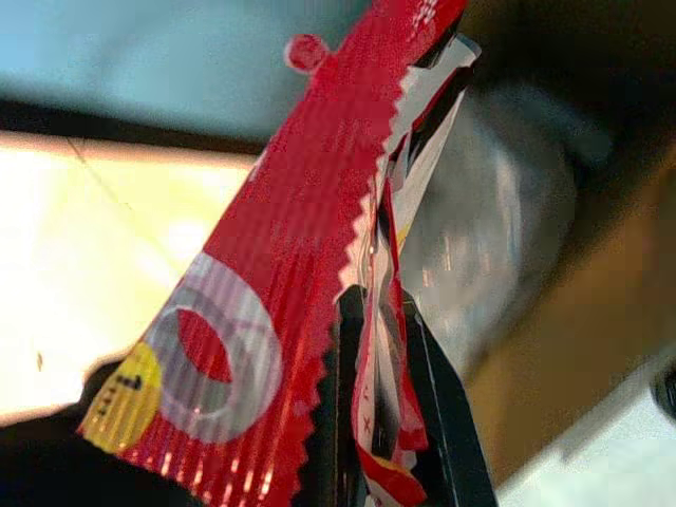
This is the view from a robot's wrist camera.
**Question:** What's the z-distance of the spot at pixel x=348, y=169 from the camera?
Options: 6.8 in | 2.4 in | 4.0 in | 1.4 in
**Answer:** 4.0 in

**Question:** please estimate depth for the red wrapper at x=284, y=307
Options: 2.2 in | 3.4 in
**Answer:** 3.4 in

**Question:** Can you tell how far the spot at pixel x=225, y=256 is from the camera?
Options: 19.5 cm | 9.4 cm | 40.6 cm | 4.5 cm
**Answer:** 9.4 cm

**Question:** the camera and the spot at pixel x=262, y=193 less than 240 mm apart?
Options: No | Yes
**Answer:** Yes

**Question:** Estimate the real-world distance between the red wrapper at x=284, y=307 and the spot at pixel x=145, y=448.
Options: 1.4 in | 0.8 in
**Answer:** 1.4 in

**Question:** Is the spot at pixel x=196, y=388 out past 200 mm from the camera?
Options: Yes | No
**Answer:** No

